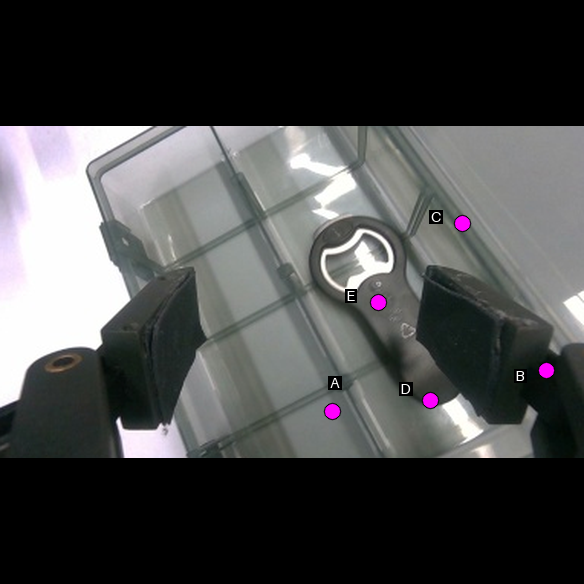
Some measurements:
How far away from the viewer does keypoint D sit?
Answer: 5.6 inches
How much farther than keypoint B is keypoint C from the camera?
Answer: 4.0 inches
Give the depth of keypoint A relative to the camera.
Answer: 6.2 inches
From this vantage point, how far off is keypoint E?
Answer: 6.1 inches
